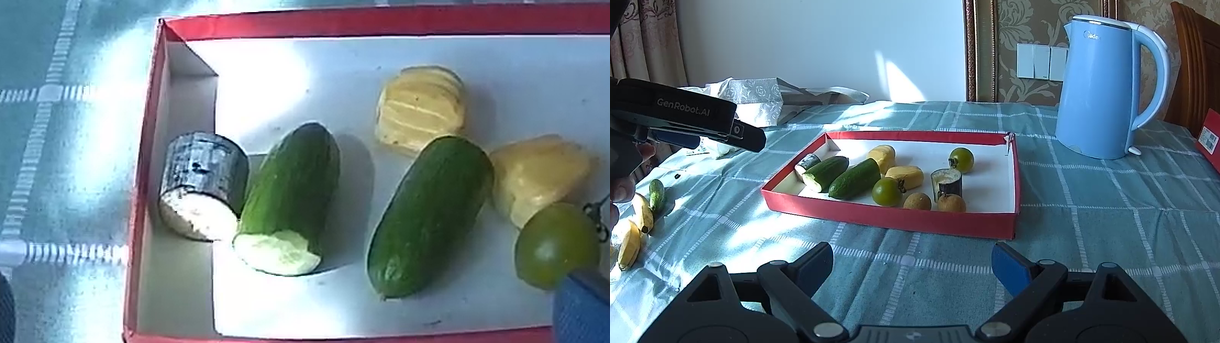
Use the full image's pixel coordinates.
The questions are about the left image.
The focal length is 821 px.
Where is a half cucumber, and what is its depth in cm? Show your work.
Position in the image: (292, 198)
Endpoints: (251, 189), (331, 208)
Size in pixels = sqrt((331 - 251)**2 + (208 - 189)**2) = 82 px
Real size ~ 3.2 cm
Distance = focal length * real size / size in pixels = 821 * 3.2 / 82 = 32.0 cm
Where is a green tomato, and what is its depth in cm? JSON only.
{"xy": [556, 244], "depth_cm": 29.5}
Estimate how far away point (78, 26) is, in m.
0.450
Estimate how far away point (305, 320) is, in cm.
30.2
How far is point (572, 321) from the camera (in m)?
0.124
